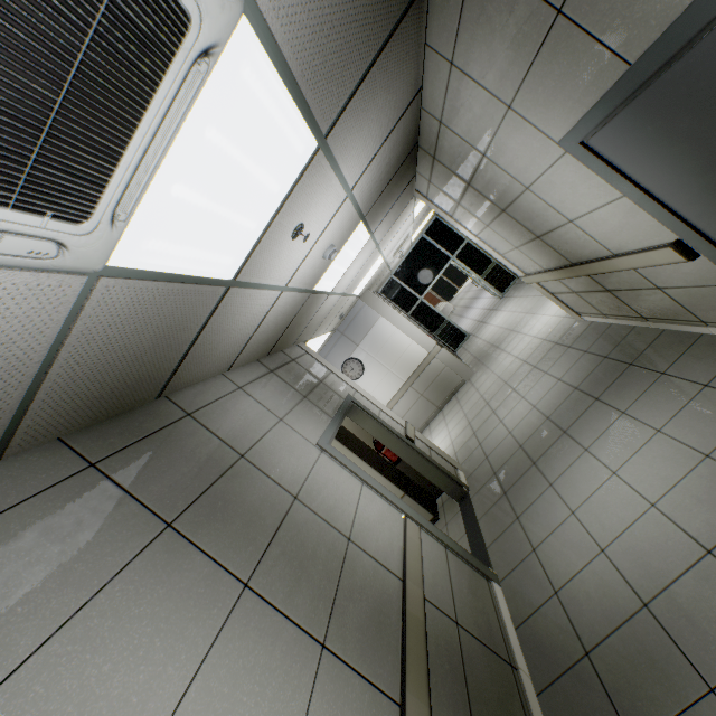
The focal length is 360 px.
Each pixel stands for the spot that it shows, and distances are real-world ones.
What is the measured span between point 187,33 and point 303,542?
2.43 metres

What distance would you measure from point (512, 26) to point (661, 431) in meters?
3.11

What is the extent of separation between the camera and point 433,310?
11.8 m

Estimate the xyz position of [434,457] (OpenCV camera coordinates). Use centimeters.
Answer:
(116, 150, 541)

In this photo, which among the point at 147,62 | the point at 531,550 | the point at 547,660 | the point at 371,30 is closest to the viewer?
the point at 147,62

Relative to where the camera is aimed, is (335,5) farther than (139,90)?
Yes

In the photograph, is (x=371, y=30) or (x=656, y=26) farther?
(x=371, y=30)

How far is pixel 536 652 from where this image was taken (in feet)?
8.65

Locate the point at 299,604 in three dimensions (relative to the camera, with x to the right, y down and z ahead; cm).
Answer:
(-31, 130, 188)

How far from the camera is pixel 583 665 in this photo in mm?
2312

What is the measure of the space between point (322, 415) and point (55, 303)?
3.02 meters

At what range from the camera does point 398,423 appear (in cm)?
562

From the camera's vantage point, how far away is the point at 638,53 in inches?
60.7

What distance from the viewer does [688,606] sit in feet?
6.71

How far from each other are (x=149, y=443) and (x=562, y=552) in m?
3.31

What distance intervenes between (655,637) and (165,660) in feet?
8.57

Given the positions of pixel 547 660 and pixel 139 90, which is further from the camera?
pixel 547 660

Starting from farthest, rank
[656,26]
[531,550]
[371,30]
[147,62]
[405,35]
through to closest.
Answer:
[531,550] > [405,35] > [371,30] > [656,26] > [147,62]

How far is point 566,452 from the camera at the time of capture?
3.83 meters

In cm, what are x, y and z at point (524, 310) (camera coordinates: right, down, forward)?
(395, -113, 851)

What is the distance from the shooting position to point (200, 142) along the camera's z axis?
4.29 ft

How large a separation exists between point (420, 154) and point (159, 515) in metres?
4.34

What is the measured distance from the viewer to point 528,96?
221cm
